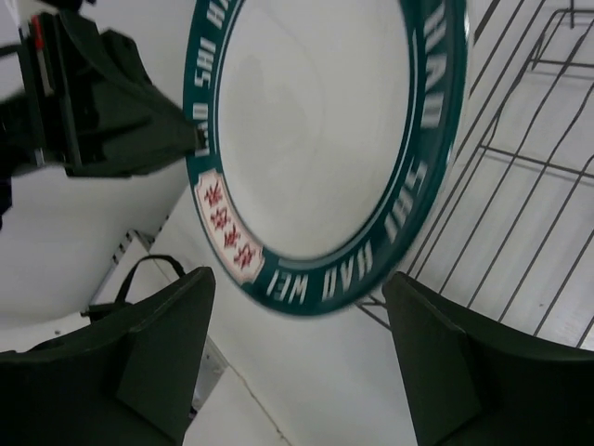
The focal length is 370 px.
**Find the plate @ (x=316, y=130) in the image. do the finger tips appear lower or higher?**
lower

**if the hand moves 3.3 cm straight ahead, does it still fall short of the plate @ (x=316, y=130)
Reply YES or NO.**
YES

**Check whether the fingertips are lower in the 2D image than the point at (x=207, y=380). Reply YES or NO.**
NO

